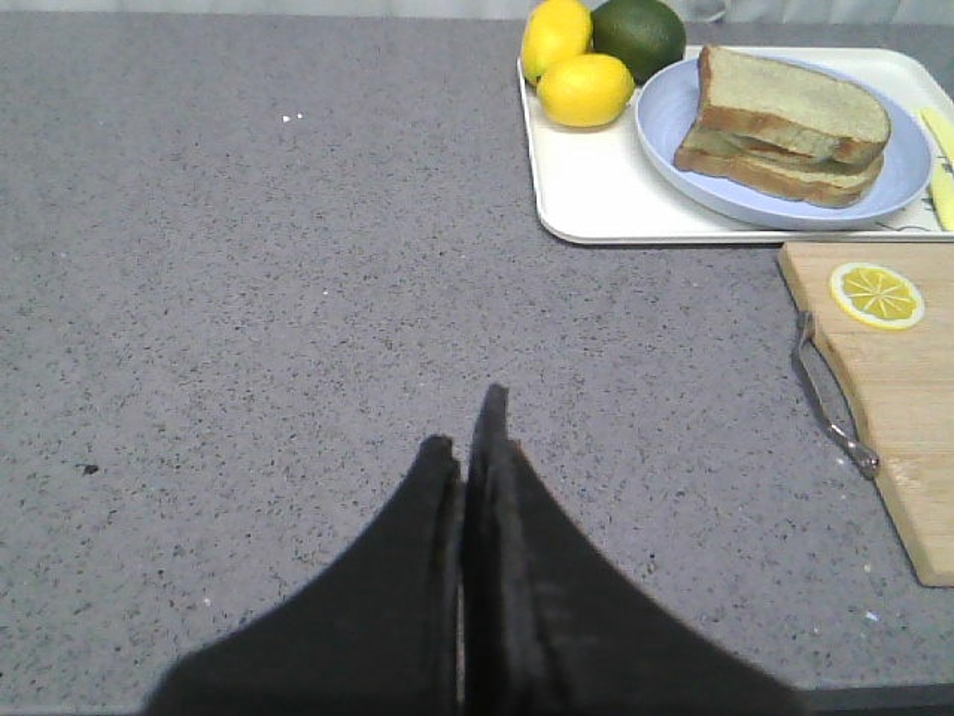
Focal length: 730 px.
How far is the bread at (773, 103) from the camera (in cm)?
51.5
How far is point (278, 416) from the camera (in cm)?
41.8
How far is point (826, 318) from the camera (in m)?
0.460
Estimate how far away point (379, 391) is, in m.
0.432
